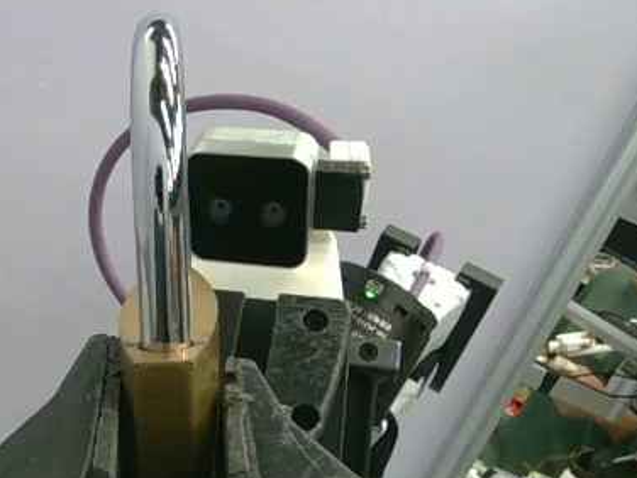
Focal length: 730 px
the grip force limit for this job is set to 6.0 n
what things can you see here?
there's a padlock, dark gripper fingers, a white and black robot device, a curved cable, a metal frame edge and some clutter on the right.

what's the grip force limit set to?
the grip force limit is 6.0 n.

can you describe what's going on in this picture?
a dark gripper is holding an item upright in front of the camera, with another robot arm or gripper behind it against a pale background. on the right, past a diagonal metal frame edge, there's a cluttered area with green surfaces and assorted bits.

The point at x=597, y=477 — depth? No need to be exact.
1430 millimeters

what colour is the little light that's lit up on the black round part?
bright green

